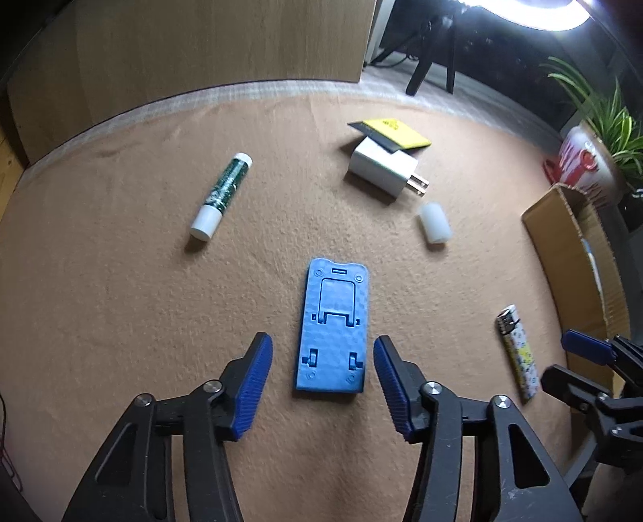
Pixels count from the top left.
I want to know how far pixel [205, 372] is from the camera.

12.1 cm

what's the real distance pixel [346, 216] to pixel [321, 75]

23.4 cm

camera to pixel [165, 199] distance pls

15.6 cm

